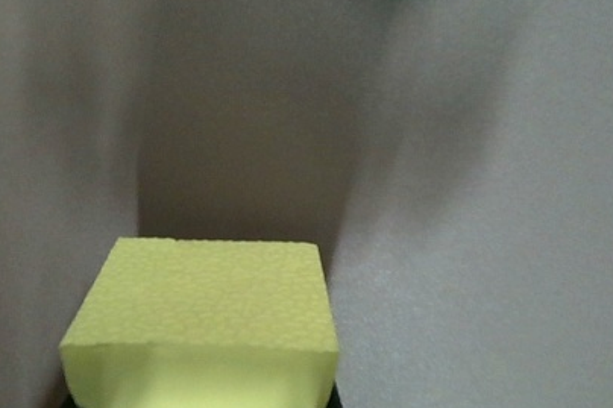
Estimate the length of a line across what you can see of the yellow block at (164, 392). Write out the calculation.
Actual size ≈ 5.5 cm
Endpoints: (72, 392), (328, 392)
Size in the image = 328 - 72 = 256 px
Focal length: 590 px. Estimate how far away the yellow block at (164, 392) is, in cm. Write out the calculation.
Distance = focal length · actual size / size in the image = 590 · 5.5 / 256 = 12.7 cm
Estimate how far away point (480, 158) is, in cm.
17.5
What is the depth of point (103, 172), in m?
0.20
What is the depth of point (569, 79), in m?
0.17
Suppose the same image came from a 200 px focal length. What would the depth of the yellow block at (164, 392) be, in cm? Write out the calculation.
Distance = focal length · actual size / size in the image = 200 · 5.5 / 256 = 4.3 cm
